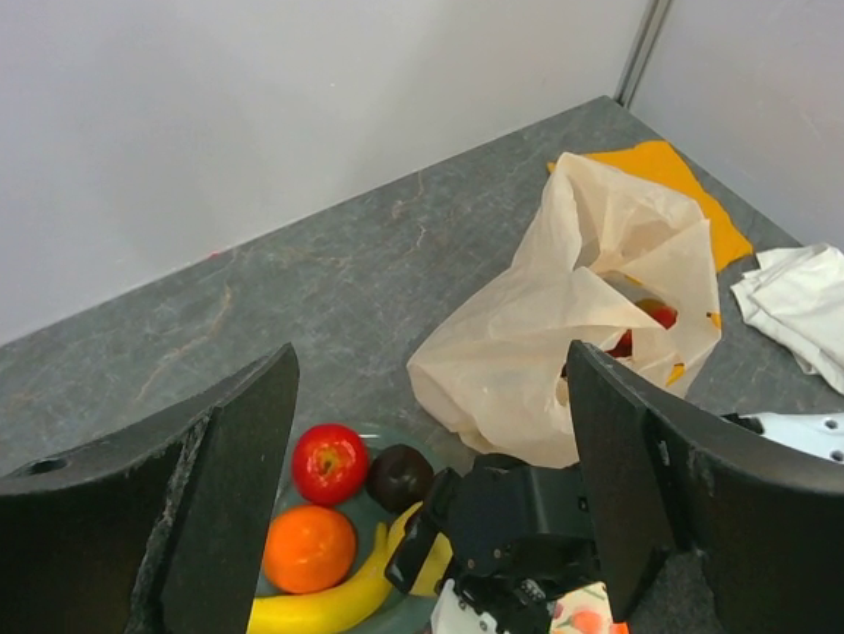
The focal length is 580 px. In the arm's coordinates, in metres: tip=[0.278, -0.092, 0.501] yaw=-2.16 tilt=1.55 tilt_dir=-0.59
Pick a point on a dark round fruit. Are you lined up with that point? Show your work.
Dark round fruit: at (400, 476)
Spot straight below the gripper: (415, 629)
Offset right in the picture ~ -0.019 m
Offset up in the picture ~ 0.122 m
Picture right, in the arm's axes = (cos(yaw), sin(yaw)) = (cos(-2.16), sin(-2.16)) = (-0.556, -0.831)
Picture up, in the arm's axes = (-sin(yaw), cos(yaw)) = (0.831, -0.556)
Move = offset right * picture right + offset up * picture up = -0.019 * (-0.556, -0.831) + 0.122 * (0.831, -0.556) = (0.112, -0.052) m
Target = tip + move = (0.278, -0.092) + (0.112, -0.052) = (0.390, -0.144) m
Distance to move = sqrt(0.112**2 + (-0.052)**2) = 0.123 m
Lined up (within 0.02 m)? 0.123 >= 0.02, so no
